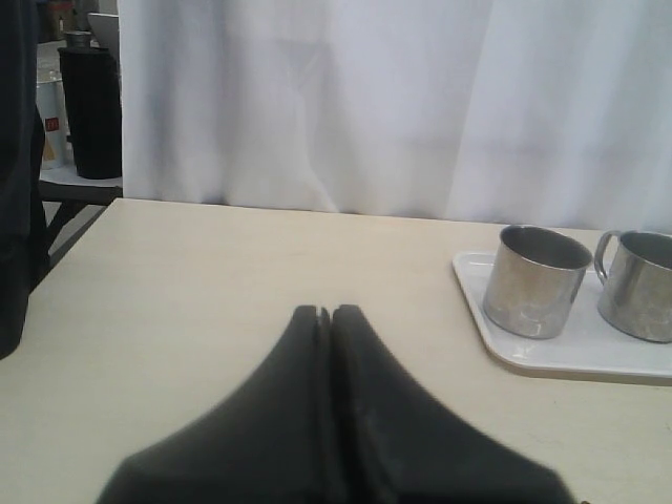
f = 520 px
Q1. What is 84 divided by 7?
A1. 84 divided by 7 is 12.

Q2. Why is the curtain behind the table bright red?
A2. The curtain isn't red; it is white or pale grey.

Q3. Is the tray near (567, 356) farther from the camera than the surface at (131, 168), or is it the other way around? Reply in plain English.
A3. Depth comparison of the tray near (567, 356) and the surface at (131, 168): the farther is the surface at (131, 168).

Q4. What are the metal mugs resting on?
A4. A white tray

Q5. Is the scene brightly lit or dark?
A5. The scene is brightly lit, with soft, even light.

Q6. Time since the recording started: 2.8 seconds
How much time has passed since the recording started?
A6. 2.8 seconds

